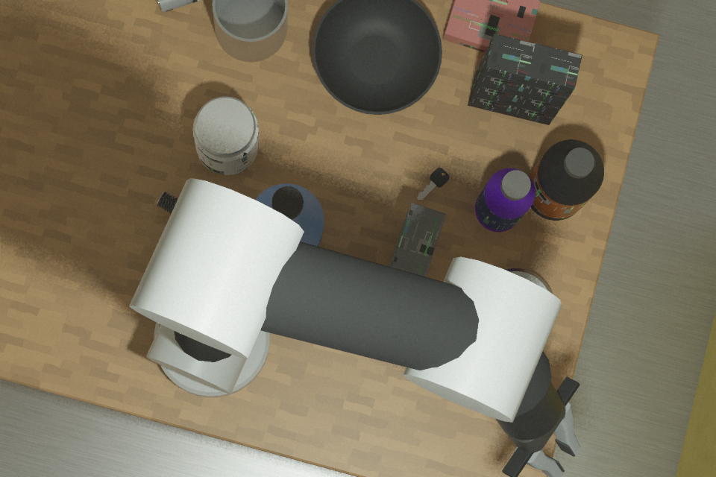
Please report the distance between the lens and the spot at pixel <344, 371>. (in meters) Number only.
2.09
I need to know: is the spot at pixel <627, 188> nearer the camera than the bottle at <505, 200> is? Reply YES or NO.
NO
Please verify whether the lens is less than 0.7 meters from the spot at pixel <388, 289>. Reply YES or NO.
NO
